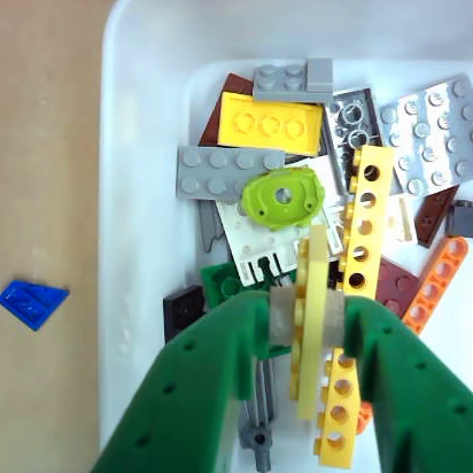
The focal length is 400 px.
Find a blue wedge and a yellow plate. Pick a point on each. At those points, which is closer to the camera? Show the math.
Blue wedge: at (33, 303), depth ~ 23.8 cm
Yellow plate: at (269, 125), depth ~ 20.6 cm
Comparison: 20.6 < 23.8
Answer: yellow plate
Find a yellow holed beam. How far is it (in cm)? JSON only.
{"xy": [365, 233], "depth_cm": 19.8}
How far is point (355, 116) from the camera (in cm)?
20.7
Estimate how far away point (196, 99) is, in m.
0.22
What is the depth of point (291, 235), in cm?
20.5
